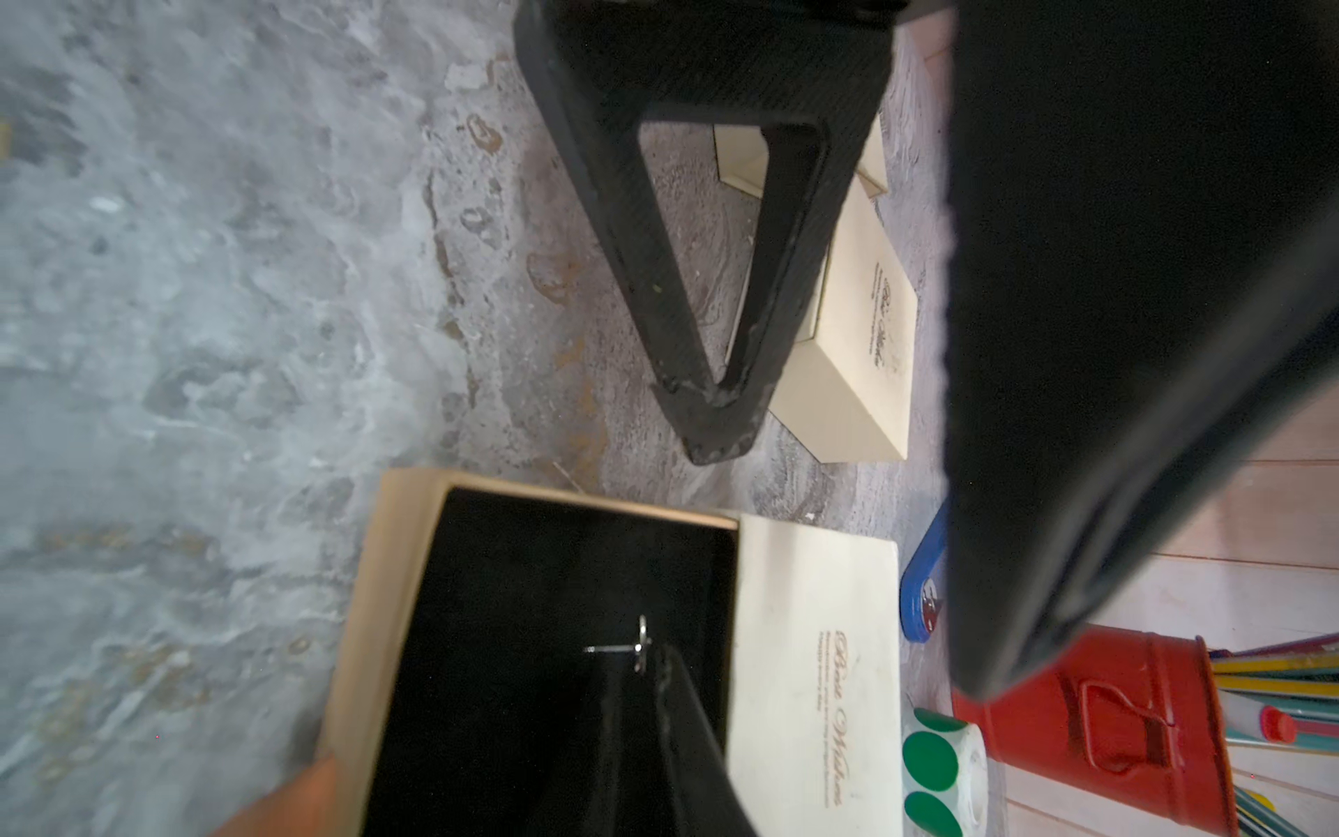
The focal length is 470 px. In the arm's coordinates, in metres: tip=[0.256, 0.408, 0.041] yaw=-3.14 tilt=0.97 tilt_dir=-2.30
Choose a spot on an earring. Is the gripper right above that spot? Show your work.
Earring: pixel (639, 646)
Where the gripper would land: (640, 677)
Gap right in the picture ≈ 0.000 m
Gap up in the picture ≈ 0.005 m
Picture right, in the arm's axes = (cos(yaw), sin(yaw)) = (cos(-3.14), sin(-3.14)) = (-1.000, -0.002)
Picture up, in the arm's axes = (-sin(yaw), cos(yaw)) = (0.002, -1.000)
Move = gap right * picture right + gap up * picture up = 0.000 * (-1.000, -0.002) + 0.005 * (0.002, -1.000) = (0.000, -0.005) m
New position = tip + move = (0.256, 0.408) + (0.000, -0.005) = (0.256, 0.403) m
Distance to move = sqrt(0.000^2 + (-0.005)^2) = 0.005 m
Lined up (within 0.02 m)? 0.005 < 0.02, so yes
